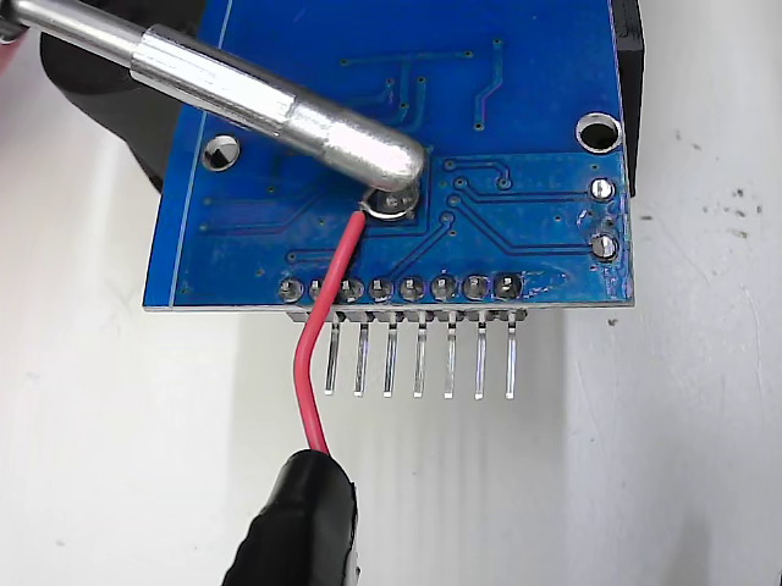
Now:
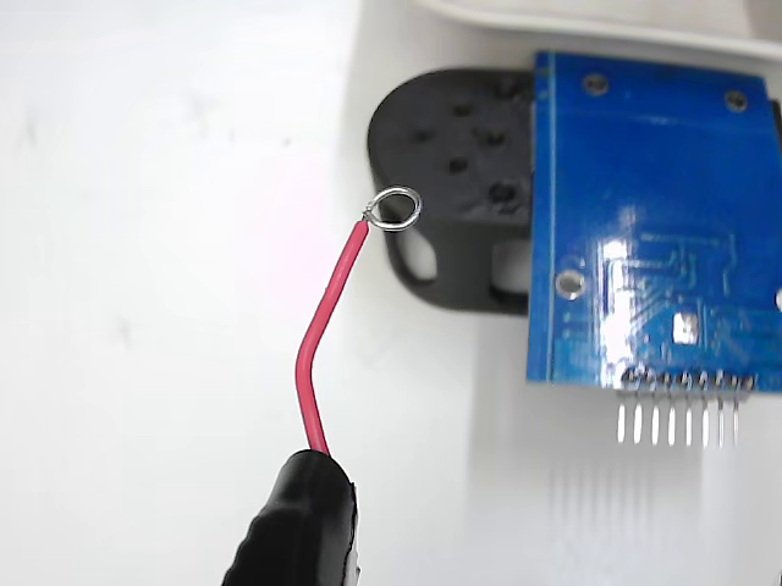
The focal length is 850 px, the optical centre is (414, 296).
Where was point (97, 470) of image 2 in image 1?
out of view
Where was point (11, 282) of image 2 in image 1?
out of view
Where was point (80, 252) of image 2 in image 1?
out of view
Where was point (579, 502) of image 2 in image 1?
[372, 478]
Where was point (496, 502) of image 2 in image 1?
[261, 478]
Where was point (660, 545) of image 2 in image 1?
[494, 544]
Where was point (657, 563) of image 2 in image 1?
[490, 572]
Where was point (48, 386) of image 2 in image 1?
out of view
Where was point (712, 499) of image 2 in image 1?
[580, 474]
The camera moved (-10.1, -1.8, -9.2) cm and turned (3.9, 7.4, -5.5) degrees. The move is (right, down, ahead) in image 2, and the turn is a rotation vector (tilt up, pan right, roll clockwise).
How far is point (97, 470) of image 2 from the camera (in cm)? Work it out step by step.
Match in image 1: out of view, so can't triangulate
Depth ≈ 30.9 cm
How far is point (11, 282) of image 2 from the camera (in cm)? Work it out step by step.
Match in image 1: out of view, so can't triangulate
Depth ≈ 34.9 cm
